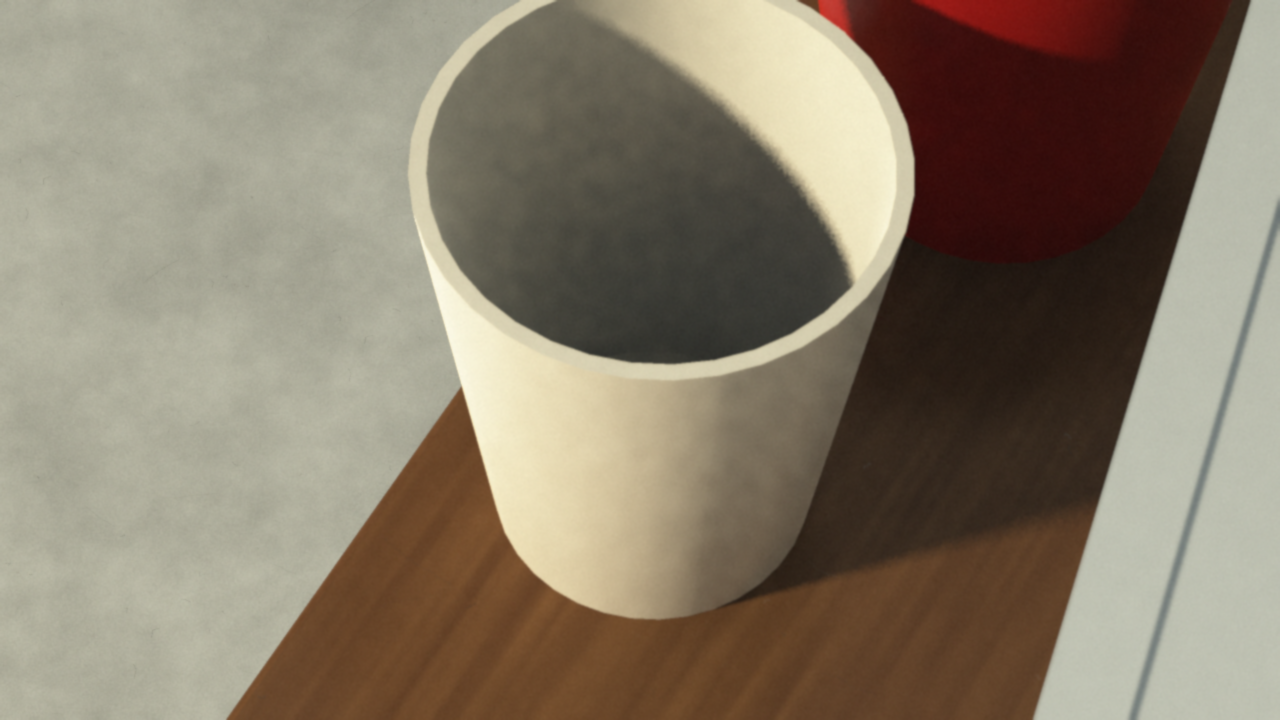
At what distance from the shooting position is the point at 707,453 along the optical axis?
0.693m

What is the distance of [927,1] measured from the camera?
0.721 m

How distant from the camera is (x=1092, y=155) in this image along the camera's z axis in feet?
2.509

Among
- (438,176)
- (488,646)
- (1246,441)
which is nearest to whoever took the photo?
(1246,441)

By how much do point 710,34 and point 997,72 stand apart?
0.054 m

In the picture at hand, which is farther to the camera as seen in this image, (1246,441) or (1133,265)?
(1133,265)

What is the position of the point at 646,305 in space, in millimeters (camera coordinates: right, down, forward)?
(1, -10, 774)

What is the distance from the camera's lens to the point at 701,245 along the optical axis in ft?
2.490

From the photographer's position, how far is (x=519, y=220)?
73.9cm

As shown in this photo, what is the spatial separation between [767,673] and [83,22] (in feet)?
3.877

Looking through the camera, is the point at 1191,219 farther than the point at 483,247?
No

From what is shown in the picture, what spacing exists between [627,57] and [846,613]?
0.113 meters

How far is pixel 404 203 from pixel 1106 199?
106.0 cm

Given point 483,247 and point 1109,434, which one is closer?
point 483,247

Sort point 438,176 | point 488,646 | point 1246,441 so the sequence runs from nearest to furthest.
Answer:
point 1246,441 → point 438,176 → point 488,646

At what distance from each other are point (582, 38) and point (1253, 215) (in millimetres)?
245

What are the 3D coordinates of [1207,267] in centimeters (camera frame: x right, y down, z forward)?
(6.6, -1.1, 48.5)

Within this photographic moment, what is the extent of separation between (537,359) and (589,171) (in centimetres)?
8.0

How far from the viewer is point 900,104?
2.491ft

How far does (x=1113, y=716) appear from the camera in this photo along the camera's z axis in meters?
0.453

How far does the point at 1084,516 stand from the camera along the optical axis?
0.770m

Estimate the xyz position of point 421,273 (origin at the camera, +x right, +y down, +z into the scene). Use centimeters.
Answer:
(-9.5, -3.8, 180.9)

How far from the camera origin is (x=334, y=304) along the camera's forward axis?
1.800 m
